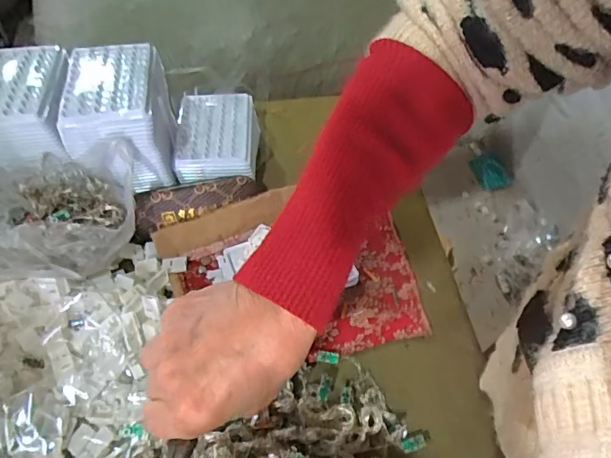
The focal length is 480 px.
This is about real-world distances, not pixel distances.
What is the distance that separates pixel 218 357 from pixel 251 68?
1.257m

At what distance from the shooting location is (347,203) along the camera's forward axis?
277 millimetres

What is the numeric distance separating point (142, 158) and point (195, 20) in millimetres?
829

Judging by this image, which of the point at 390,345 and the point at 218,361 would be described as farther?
the point at 390,345

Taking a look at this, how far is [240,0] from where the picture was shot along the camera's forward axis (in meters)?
1.340

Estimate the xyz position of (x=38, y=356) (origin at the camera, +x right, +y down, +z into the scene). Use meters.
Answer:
(-0.251, 0.120, 0.447)

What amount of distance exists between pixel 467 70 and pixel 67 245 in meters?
0.383

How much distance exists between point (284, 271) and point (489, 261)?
1.322 meters

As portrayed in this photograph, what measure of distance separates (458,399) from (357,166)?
0.315 m

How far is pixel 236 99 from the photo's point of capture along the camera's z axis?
0.613 m

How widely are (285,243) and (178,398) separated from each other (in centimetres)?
10.1

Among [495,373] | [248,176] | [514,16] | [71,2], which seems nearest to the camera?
[514,16]

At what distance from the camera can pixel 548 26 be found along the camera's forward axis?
0.241 m

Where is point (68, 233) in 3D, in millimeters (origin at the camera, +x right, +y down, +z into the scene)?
(-231, 4, 465)

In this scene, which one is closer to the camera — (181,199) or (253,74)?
(181,199)

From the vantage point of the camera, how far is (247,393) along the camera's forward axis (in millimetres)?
258

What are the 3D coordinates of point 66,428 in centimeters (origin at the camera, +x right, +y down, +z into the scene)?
(-21.6, 18.0, 43.0)

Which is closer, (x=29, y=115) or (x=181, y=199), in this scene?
(x=29, y=115)

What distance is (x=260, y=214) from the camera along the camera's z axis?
1.862 feet

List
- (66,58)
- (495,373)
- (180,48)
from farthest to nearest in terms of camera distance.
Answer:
(180,48)
(66,58)
(495,373)

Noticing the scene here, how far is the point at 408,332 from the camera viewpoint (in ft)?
1.672

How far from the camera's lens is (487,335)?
4.301 feet

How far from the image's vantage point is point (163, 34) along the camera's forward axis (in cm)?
122.8
